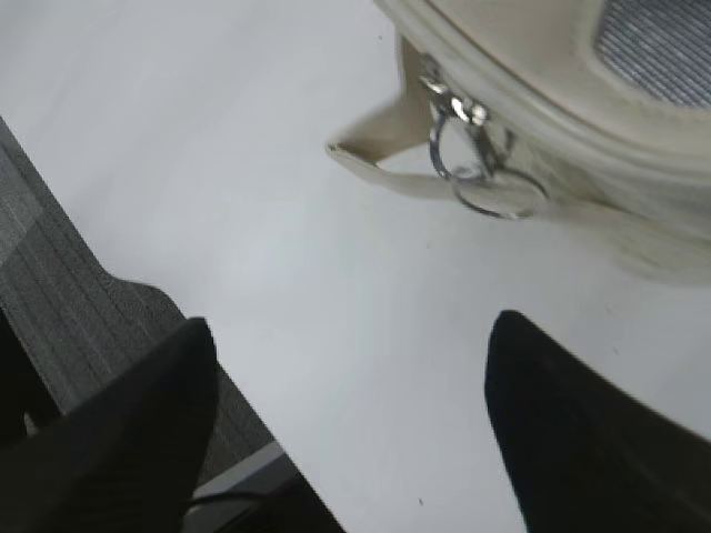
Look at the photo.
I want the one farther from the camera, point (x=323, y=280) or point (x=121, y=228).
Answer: Point (x=121, y=228).
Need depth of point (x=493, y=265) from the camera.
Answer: 0.243 meters.
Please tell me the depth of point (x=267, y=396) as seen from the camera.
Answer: 0.282 meters.
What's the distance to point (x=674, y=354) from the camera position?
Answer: 0.206 meters.
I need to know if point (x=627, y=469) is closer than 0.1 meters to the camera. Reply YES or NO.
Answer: YES.
